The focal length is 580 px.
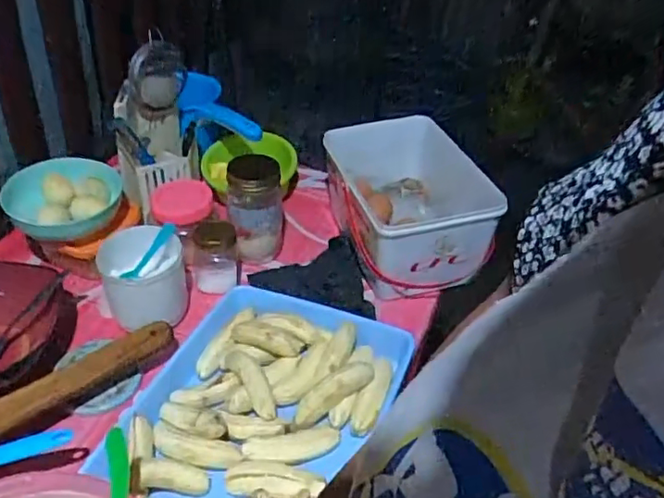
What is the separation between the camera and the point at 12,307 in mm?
685

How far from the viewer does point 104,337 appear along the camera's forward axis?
27.04 inches

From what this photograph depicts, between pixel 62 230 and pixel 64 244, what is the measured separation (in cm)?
3.3

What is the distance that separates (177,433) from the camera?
57.0cm

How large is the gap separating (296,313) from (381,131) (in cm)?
30.0

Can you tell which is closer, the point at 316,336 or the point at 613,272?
the point at 613,272

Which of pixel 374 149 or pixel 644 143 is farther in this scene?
pixel 374 149

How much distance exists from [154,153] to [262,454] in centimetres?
45.6

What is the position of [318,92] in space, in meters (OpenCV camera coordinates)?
(-0.023, -0.256, 0.946)

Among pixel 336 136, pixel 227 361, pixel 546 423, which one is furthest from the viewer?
pixel 336 136

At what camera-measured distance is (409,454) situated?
10.10 inches

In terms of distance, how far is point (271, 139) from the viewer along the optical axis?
2.999ft

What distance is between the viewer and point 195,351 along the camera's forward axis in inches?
26.08

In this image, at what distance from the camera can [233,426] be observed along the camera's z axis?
1.887 ft

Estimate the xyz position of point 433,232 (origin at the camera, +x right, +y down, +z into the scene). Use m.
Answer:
(0.116, -0.019, 0.676)

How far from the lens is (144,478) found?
0.52 meters

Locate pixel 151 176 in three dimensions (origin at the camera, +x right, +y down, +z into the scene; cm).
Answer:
(-25.2, -10.2, 79.2)

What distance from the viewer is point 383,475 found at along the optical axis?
0.881 feet

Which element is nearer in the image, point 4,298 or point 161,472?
point 161,472

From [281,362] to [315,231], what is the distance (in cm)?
26.9

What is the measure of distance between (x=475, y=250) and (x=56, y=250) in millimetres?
527

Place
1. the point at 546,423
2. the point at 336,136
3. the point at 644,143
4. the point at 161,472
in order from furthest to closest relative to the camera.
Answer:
the point at 336,136 → the point at 161,472 → the point at 644,143 → the point at 546,423

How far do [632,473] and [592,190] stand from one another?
0.562ft
